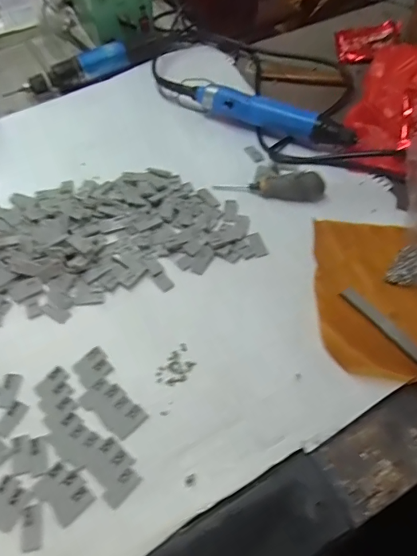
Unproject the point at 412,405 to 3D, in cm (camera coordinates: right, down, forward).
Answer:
(16.3, 10.2, 35.0)

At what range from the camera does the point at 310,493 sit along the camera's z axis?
308 millimetres

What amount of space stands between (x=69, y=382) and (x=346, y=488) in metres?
0.234

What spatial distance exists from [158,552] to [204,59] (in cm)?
65.3

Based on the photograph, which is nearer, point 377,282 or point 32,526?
point 32,526

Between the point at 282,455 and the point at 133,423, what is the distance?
0.388ft

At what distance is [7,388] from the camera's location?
1.214 ft

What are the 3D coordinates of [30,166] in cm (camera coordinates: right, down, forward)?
(-24.2, -15.1, 59.1)

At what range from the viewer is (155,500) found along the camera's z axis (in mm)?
311

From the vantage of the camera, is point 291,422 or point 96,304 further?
point 96,304

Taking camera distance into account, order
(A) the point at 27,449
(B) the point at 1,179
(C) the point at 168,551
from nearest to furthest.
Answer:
(C) the point at 168,551 < (A) the point at 27,449 < (B) the point at 1,179

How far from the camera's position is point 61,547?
29.7 cm

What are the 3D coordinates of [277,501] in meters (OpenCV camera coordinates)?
(0.048, 0.155, 0.304)

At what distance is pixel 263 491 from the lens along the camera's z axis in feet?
1.013

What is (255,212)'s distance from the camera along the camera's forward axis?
0.485 m

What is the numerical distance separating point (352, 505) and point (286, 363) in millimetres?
113

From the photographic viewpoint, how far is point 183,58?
0.676 meters

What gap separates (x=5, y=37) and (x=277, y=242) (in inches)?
25.72

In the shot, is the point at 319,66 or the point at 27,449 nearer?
the point at 27,449

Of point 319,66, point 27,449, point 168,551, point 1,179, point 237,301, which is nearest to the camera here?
point 168,551

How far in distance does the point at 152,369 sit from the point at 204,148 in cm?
30.3

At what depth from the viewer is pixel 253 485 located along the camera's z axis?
1.025 ft

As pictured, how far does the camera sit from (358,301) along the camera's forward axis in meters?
0.403
